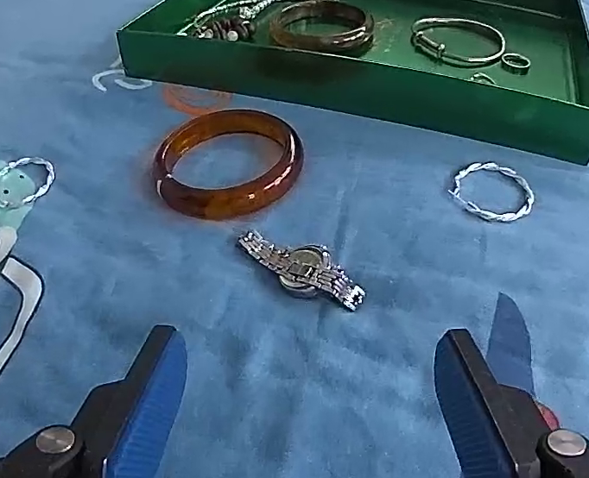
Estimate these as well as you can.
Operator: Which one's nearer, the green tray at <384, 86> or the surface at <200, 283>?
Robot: surface at <200, 283>
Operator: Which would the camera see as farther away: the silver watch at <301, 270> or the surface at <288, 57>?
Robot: surface at <288, 57>
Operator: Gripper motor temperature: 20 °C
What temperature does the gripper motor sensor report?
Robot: 20 °C
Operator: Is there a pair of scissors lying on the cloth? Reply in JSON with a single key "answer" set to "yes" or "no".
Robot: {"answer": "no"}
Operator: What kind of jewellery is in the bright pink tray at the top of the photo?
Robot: The tray is green, not pink; it holds bangles and rings.
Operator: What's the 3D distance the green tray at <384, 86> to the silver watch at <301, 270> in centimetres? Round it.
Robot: 12
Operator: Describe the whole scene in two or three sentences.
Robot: A gripper with two dark, blue-lined fingers is over a blue patterned cloth. On the cloth lie a silver wristwatch, a glossy amber-brown bangle and two twisted, pale silvery rings. Behind them is a green tray holding more jewellery, including another brown bangle and a metal bracelet.
